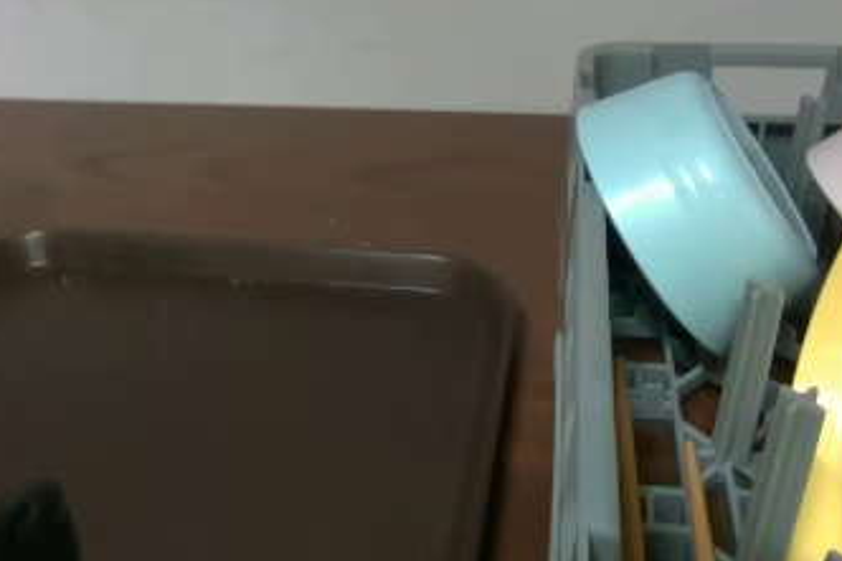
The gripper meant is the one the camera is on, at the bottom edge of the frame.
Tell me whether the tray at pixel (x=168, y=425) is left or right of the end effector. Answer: left
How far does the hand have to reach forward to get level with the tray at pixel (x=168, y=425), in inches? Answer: 8.1 inches
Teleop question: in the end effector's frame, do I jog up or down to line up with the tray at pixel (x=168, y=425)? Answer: down
